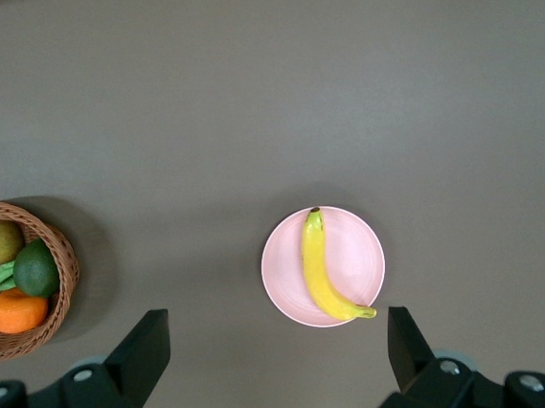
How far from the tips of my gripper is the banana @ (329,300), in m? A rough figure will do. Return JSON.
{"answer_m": 0.45}
